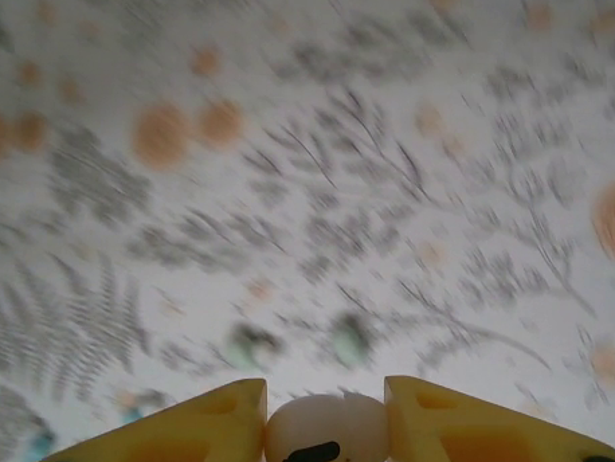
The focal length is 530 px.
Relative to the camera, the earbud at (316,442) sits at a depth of 0.083 meters.
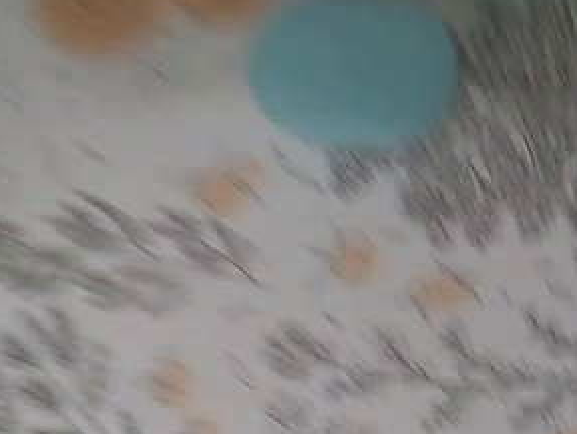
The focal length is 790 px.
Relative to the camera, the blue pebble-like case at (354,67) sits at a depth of 0.227 meters.
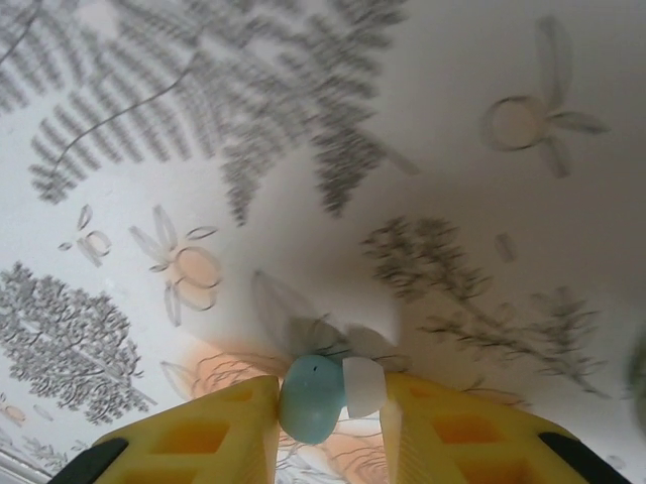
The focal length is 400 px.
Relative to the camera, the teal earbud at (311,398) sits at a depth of 0.086 meters.
